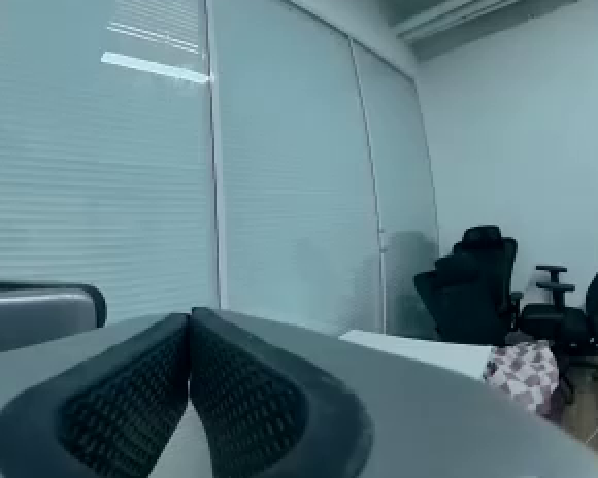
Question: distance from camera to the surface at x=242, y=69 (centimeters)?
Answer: ~109.6 centimeters

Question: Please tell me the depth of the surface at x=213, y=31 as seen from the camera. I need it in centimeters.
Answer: ~97.4 centimeters

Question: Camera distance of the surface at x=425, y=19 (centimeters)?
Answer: ~224.8 centimeters

